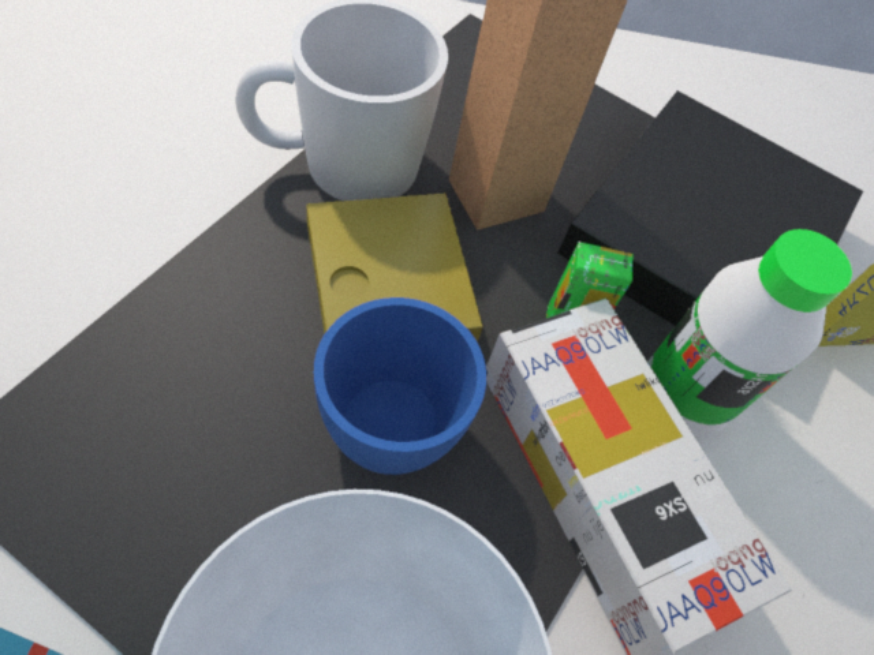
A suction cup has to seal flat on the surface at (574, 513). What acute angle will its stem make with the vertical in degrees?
90

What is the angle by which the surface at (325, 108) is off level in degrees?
87

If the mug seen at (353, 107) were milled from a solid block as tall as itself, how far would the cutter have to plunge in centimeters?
8

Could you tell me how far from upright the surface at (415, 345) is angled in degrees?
11

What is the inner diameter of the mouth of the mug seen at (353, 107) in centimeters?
7

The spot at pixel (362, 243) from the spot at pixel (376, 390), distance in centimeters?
8

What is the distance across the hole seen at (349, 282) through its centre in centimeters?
2

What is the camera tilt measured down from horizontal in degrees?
58

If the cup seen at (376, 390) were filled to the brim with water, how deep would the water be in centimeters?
5

